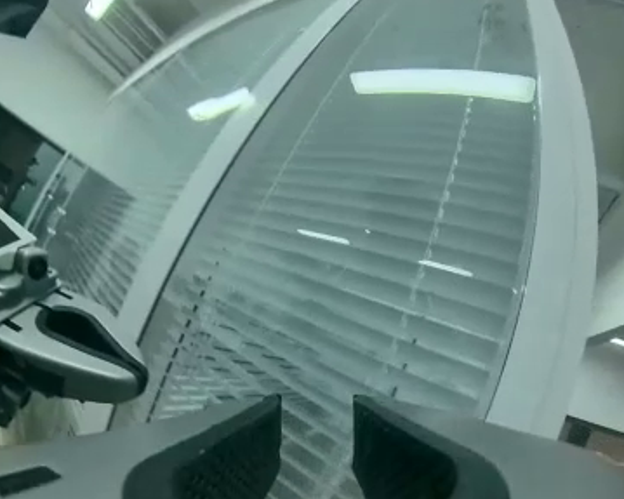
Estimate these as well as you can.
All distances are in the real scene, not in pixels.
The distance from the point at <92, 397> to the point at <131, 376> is 32 millimetres.
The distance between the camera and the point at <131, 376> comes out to 145 millimetres.
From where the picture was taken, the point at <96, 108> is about 3079 millimetres away.
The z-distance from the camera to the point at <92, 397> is 130 millimetres.
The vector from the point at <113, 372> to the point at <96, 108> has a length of 4821 millimetres.
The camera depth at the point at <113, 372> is 138 millimetres.
